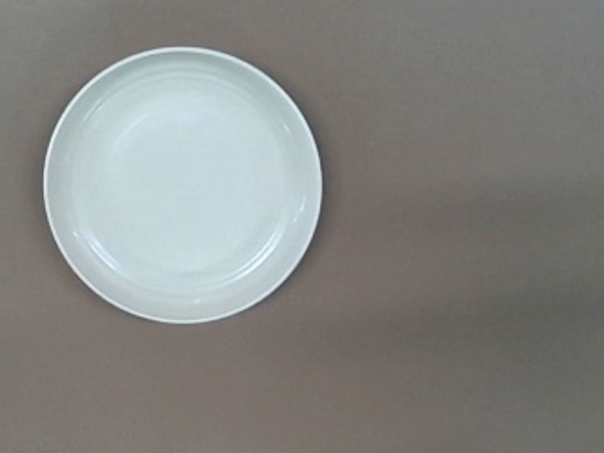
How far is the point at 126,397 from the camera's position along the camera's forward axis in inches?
21.79

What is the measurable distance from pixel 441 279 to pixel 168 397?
236 mm

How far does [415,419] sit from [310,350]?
109 millimetres

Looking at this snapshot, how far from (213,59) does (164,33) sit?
4.4cm

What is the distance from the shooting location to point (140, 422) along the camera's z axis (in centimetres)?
56.0

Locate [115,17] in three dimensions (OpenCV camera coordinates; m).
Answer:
(-0.130, -0.146, 0.490)

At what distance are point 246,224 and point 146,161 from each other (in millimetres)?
88

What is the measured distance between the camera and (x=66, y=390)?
545 millimetres

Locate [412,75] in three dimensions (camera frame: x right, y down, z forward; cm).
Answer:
(7.6, -10.7, 52.6)

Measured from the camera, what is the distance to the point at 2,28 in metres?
0.480

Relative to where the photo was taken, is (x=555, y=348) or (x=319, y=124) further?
(x=555, y=348)

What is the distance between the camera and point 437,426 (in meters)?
0.593

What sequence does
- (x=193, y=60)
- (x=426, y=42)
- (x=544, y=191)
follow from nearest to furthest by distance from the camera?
(x=193, y=60), (x=426, y=42), (x=544, y=191)

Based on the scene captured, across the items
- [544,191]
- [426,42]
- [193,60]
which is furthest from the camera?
[544,191]

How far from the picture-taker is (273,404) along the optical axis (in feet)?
1.871

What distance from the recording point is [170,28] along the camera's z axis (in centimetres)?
49.7

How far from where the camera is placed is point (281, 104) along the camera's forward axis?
0.498 m

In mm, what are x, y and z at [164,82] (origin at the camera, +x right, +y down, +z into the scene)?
(-97, -101, 495)

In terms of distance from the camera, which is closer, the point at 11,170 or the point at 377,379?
the point at 11,170

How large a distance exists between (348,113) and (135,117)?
0.154 m

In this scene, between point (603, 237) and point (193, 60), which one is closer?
point (193, 60)

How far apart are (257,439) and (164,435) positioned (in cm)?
7.7

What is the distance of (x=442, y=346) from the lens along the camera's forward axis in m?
0.577
